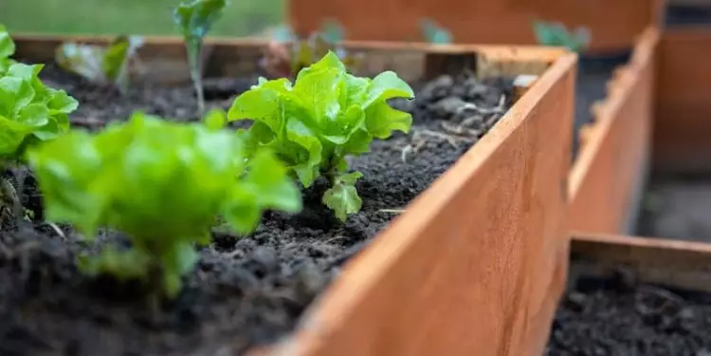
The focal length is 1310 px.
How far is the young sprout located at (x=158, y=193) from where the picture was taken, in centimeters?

76.2

